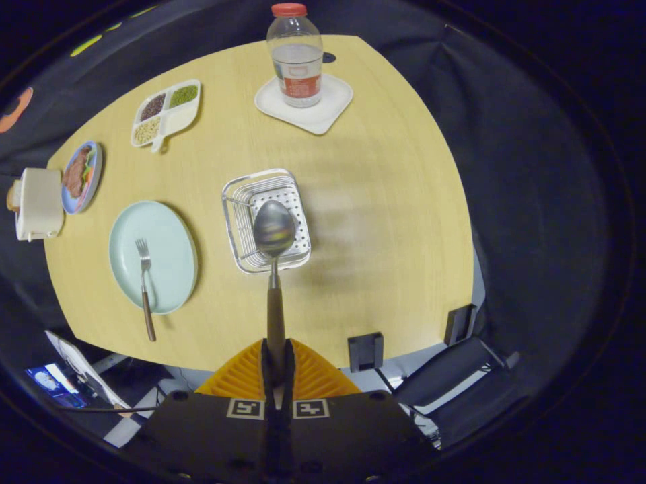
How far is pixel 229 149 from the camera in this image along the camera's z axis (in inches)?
11.10

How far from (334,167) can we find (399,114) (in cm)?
17.5

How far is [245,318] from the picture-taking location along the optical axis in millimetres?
298

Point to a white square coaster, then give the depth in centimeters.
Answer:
[321, 111], 27.7 centimeters

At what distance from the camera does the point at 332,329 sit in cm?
30.5

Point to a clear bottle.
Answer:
(295, 58)

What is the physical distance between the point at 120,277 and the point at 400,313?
49.7 centimetres

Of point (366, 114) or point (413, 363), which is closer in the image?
point (366, 114)

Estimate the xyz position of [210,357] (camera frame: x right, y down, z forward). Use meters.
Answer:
(-0.194, 0.245, 0.302)

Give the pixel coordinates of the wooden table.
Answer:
(375,222)

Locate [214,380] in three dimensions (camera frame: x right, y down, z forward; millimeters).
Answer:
(-48, 77, 73)

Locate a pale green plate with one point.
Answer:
[166, 232]

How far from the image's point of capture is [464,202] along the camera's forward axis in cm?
30.0

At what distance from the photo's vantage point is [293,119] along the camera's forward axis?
0.276 metres

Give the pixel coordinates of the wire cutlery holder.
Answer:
[237,202]

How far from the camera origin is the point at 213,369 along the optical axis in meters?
0.307

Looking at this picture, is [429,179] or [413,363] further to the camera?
[413,363]

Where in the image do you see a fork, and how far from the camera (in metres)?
(144, 283), 0.267 metres

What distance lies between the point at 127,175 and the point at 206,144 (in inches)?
7.63

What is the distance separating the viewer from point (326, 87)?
27.2 centimetres

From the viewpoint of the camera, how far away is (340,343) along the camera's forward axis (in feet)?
1.010

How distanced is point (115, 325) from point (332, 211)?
55.9cm
